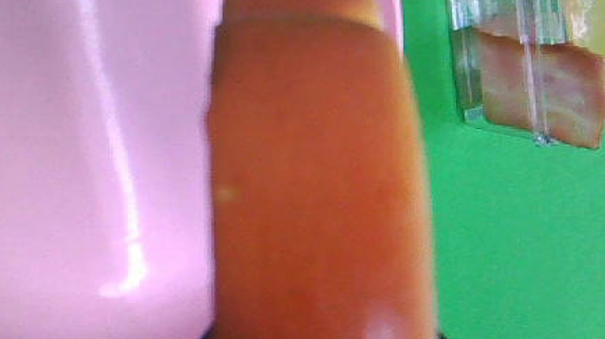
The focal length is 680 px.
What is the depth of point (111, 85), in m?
0.22
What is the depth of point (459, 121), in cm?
35.2
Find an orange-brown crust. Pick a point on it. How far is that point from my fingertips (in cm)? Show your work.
Where the fingertips would meet: at (314, 330), depth ≈ 12.1 cm
Orange-brown crust: at (320, 266), depth ≈ 6.0 cm
Ahead = object depth − fingertip depth = 6.0 − 12.1 = -6.1 cm
Right of the fingertips ≈ 0.1 cm
Down from the fingertips ≈ -2.2 cm
Total distance = √(ahead² + right² + down²) = √((-6.1)² + 0.1² + (-2.2)²) = 6.5 cm
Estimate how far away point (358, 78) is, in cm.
6.5
